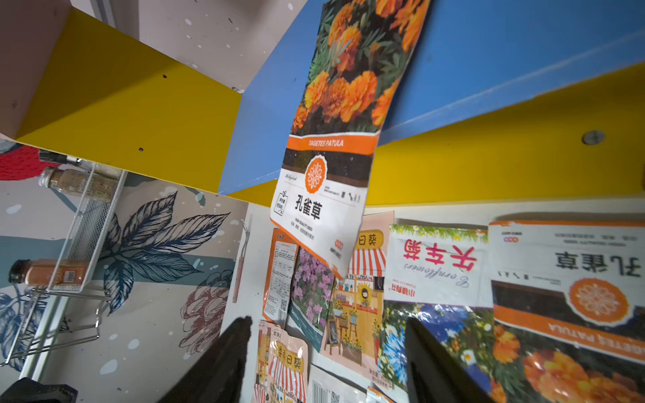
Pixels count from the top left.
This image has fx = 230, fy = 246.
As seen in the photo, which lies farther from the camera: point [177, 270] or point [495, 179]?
point [177, 270]
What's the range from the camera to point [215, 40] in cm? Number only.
54.3
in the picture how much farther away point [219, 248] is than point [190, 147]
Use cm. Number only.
33.2
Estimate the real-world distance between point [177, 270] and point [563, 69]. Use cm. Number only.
82.7
